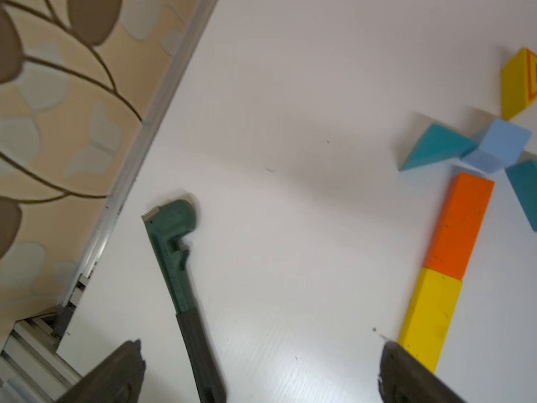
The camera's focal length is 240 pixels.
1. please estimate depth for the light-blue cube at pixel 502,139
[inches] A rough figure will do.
approx. 8 in
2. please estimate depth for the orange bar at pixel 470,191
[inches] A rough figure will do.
approx. 9 in
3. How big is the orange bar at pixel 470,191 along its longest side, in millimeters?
approx. 89 mm
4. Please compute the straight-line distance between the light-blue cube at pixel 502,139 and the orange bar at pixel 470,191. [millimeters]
approx. 45 mm
